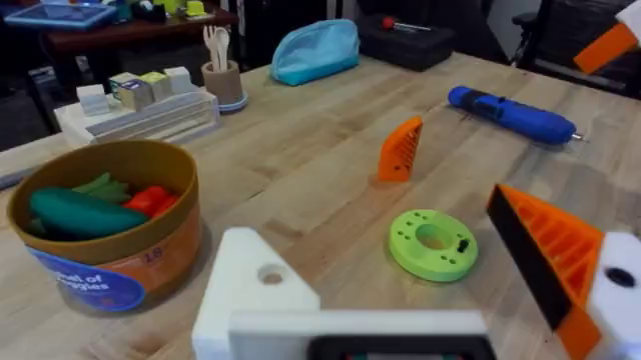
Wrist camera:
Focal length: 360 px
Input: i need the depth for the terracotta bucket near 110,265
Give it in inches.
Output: Depth: 10.5 inches.
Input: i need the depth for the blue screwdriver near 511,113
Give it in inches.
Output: Depth: 23.2 inches.
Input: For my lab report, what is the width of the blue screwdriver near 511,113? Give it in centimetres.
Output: Probably around 4.6 centimetres.
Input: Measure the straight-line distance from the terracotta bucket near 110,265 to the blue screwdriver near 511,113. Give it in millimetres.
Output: It comes to 592 millimetres.
